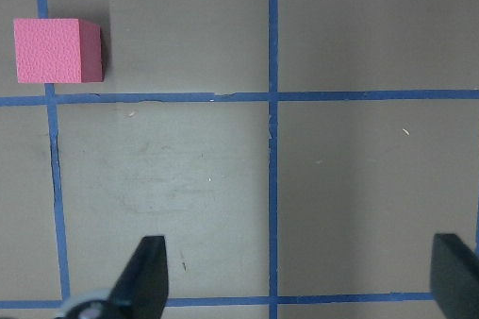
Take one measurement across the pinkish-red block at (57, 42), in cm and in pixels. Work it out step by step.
Physical span ≈ 5.8 cm
Edge pixels: (57, 19), (57, 82)
Apparent span = 82 - 19 = 63 px
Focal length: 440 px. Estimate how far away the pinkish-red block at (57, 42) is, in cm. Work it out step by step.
Distance = focal length · physical span / apparent span = 440 · 5.8 / 63 = 40.5 cm
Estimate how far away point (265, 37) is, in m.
0.47
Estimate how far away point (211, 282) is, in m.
0.51
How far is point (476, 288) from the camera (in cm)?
11.3
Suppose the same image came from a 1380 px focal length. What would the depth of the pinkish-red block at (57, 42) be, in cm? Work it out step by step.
Distance = focal length · physical span / apparent span = 1380 · 5.8 / 63 = 127.0 cm
